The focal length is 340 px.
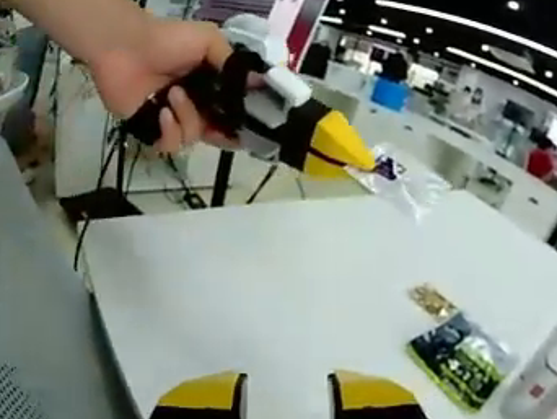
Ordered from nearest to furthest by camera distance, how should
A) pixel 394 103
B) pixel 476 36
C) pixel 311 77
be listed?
pixel 394 103 → pixel 311 77 → pixel 476 36

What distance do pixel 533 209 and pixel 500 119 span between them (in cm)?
376.1

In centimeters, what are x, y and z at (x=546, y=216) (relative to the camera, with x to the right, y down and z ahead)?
(175.0, 2.3, 175.7)

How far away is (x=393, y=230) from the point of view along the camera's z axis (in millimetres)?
607

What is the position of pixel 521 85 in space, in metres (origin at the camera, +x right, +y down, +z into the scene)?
(4.263, -2.245, 4.681)

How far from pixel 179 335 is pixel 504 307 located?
49.6 centimetres

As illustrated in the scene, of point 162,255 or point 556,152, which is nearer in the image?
point 162,255

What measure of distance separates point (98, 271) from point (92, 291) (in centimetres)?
2.5

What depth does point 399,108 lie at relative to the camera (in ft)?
9.759

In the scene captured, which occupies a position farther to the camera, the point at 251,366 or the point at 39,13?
the point at 251,366

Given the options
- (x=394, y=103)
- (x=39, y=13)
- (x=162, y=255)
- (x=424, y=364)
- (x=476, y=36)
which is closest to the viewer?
(x=39, y=13)

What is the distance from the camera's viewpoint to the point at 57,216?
148.5cm

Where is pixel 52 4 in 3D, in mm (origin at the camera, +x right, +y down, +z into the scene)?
(-163, -150, 176)

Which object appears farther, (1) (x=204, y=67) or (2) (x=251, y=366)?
(2) (x=251, y=366)

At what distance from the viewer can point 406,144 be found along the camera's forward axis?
2.639 metres

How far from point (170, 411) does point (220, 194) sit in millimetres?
787

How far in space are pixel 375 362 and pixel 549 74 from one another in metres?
6.539

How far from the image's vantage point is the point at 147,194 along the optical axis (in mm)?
1892

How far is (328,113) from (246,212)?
30.6cm

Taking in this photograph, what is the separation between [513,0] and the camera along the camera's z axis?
9.339ft

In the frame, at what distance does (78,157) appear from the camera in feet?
5.121

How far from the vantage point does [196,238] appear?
16.66 inches

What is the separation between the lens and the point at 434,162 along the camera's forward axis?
108.33 inches
